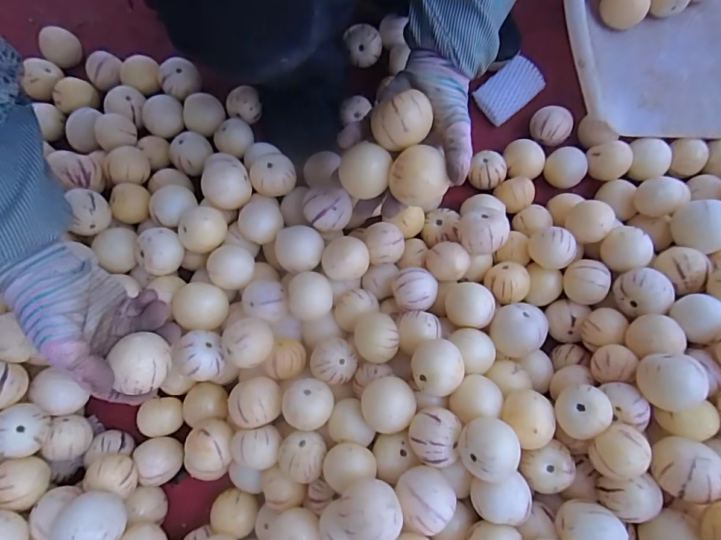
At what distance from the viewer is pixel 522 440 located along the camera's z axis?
37.6 centimetres

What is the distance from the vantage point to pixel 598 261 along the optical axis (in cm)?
47.8

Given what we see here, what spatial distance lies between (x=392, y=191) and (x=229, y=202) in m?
0.20

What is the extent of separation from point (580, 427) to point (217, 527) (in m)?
0.37

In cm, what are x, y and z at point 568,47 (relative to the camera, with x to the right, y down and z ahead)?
(26.3, -28.1, 54.9)

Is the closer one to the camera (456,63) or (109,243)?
(456,63)

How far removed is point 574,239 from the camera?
17.96 inches

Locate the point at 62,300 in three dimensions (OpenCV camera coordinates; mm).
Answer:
(-220, 23, 321)

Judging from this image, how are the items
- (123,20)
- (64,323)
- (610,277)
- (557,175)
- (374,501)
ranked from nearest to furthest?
(64,323), (374,501), (610,277), (557,175), (123,20)

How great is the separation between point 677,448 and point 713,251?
8.90 inches

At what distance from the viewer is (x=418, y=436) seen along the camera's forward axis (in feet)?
1.27

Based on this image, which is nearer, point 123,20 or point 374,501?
point 374,501

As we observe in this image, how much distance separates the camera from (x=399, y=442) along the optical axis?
1.375ft

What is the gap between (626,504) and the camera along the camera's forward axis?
1.221ft

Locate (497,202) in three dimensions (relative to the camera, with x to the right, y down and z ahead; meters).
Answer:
(0.163, -0.081, 0.517)

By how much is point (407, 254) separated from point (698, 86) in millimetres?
448

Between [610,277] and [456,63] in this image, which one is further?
[610,277]

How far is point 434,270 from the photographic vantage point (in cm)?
46.1

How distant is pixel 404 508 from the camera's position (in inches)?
14.37

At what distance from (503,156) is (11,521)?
62.3cm

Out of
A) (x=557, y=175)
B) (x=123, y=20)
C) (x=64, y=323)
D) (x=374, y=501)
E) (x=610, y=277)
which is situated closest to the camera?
(x=64, y=323)

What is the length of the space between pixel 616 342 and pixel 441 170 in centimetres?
25.9

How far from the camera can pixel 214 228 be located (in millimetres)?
468
